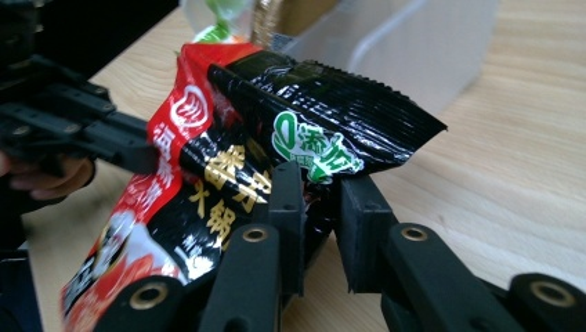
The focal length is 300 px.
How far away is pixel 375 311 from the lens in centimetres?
14.8

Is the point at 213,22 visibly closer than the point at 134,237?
No

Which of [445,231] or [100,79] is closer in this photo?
[445,231]

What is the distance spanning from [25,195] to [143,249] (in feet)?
0.470

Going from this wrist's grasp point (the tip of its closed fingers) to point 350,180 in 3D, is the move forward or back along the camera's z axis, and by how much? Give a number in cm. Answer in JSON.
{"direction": "back", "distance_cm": 2.0}

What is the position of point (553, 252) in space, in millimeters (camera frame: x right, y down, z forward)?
(118, 39, 135)

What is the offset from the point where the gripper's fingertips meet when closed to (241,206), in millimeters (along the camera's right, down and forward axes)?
(-29, 9, 5)

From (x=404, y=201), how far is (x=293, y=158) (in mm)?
98

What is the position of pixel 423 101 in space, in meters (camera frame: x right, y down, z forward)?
(0.081, -0.040, 0.185)

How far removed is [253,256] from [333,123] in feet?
0.174

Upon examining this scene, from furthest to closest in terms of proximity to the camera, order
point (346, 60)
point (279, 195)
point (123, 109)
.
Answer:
point (123, 109) → point (346, 60) → point (279, 195)

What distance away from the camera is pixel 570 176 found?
15.1cm

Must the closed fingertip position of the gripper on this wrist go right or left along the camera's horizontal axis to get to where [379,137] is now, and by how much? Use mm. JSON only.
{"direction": "right", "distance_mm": 19}

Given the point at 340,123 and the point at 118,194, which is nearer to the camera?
the point at 340,123

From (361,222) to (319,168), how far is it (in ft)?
0.088

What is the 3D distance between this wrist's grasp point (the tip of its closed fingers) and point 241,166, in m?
0.034

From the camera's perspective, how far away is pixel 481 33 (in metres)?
0.178

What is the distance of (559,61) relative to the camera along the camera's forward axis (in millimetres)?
192

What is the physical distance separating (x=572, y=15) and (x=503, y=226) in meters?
0.174

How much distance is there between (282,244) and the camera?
0.248 ft

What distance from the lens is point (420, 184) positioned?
0.179 metres

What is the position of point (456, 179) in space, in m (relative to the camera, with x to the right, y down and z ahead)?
(0.095, 0.008, 0.172)

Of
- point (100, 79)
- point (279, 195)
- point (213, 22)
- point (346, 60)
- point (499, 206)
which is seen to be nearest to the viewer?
point (279, 195)

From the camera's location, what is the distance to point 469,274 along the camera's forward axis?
5.6 centimetres

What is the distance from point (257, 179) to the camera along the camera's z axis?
11.9 cm

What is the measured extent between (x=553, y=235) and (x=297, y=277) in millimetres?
135

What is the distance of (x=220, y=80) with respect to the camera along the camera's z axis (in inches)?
5.50
